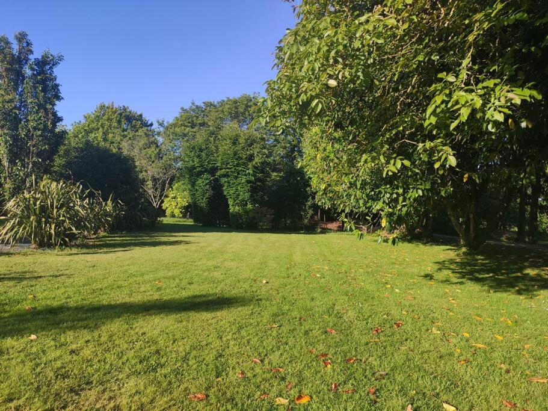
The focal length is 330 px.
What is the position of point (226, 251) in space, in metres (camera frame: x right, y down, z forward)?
(-1.47, 1.42, 10.31)

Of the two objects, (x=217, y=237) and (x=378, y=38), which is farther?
(x=217, y=237)

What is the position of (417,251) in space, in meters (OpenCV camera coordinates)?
(5.38, 1.73, 12.45)

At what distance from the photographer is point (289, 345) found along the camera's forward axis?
10.8 feet

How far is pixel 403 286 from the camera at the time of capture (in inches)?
253

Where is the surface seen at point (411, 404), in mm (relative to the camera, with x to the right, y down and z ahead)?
(1006, 1453, 2428)

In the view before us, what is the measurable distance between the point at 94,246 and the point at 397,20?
9785 millimetres

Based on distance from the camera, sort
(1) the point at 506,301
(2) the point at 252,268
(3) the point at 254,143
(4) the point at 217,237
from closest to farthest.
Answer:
(1) the point at 506,301 → (2) the point at 252,268 → (4) the point at 217,237 → (3) the point at 254,143

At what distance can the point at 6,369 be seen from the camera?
2598 mm

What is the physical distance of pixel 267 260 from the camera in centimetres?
877

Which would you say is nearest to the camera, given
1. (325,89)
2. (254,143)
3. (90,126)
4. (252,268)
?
(325,89)

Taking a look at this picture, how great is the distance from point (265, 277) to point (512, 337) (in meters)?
4.00

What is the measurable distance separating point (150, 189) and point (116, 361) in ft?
112

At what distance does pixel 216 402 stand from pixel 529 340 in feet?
11.8

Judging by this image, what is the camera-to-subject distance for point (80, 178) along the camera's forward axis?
2058 centimetres

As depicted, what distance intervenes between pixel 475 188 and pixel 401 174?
5.46 metres

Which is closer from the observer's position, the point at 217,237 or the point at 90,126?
the point at 217,237

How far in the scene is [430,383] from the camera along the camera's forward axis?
2711mm

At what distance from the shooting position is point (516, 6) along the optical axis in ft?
12.4

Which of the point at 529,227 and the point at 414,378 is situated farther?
the point at 529,227

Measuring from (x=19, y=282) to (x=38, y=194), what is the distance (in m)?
4.87

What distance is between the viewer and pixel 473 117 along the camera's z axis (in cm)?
389

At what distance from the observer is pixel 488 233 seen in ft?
33.4
